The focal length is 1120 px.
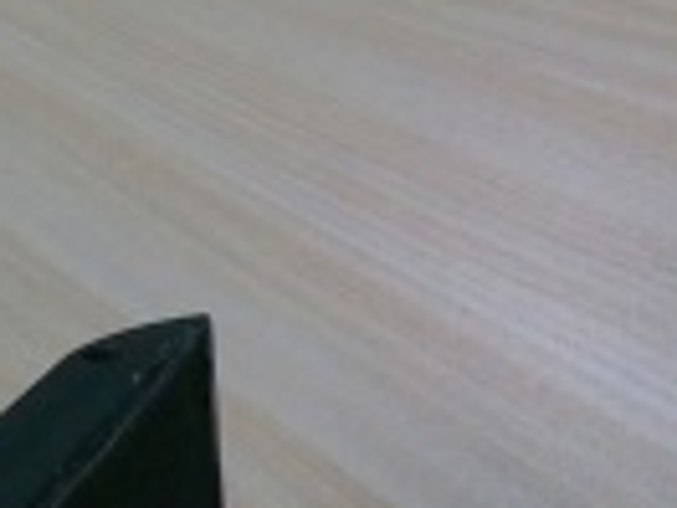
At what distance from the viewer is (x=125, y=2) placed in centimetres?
28.0

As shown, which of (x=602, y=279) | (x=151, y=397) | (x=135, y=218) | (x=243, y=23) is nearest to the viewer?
(x=151, y=397)

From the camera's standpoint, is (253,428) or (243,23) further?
(243,23)

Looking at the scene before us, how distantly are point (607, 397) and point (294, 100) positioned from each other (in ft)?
0.332

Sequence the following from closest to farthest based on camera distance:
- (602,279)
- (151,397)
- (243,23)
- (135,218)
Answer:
(151,397)
(602,279)
(135,218)
(243,23)

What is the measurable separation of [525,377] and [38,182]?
0.412 feet

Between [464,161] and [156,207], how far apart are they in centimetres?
6.3

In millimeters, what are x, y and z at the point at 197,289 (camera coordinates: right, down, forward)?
(-24, 7, 205)

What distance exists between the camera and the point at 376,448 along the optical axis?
6.57 inches

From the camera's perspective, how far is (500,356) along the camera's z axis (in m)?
0.168

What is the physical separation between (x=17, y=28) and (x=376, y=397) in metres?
0.166

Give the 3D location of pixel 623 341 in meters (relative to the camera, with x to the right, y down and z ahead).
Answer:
(0.042, 0.013, 0.160)

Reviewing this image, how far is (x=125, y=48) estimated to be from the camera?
0.267m

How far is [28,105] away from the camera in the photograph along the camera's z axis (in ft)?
0.878

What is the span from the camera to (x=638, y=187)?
178mm

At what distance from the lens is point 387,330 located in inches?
7.11

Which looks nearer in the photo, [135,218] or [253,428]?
[253,428]

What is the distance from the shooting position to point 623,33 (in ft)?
0.664

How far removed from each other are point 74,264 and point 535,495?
0.362 ft

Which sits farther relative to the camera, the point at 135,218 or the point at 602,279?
the point at 135,218

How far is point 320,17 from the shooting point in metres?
0.244

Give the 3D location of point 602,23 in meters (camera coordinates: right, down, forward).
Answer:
(0.050, -0.044, 0.207)

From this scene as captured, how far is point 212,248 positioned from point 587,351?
78 millimetres
